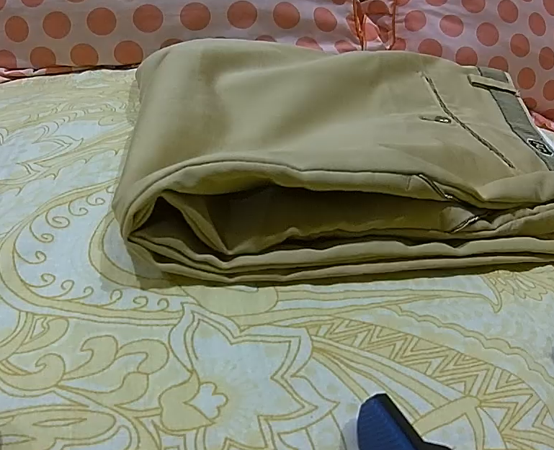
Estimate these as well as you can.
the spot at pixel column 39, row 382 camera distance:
0.108 meters
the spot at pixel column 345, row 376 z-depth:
0.130 meters
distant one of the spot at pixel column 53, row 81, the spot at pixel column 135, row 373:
the spot at pixel column 53, row 81
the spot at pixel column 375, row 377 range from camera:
0.132 meters
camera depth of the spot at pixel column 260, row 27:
0.408 meters
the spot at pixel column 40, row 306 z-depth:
0.133 meters
